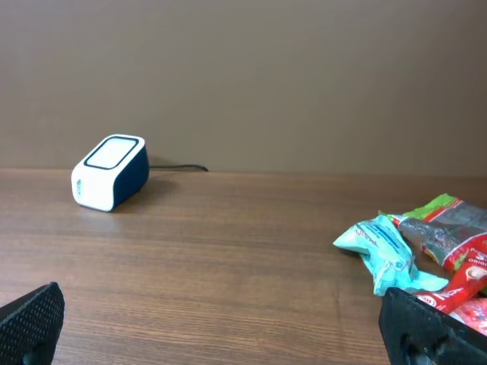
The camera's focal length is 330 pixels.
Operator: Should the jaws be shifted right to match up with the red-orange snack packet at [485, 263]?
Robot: yes
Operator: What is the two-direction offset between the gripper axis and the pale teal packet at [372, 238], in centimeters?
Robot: right: 16.4cm, then down: 13.7cm
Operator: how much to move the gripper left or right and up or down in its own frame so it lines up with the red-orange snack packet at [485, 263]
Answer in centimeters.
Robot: right: 25.7cm, then down: 13.5cm
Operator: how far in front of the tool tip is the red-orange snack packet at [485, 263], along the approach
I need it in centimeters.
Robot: 18.8cm
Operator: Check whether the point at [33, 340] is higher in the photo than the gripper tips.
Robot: no
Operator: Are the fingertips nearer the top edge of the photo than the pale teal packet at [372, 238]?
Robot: no
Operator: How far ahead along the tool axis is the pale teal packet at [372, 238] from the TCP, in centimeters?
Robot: 23.2cm
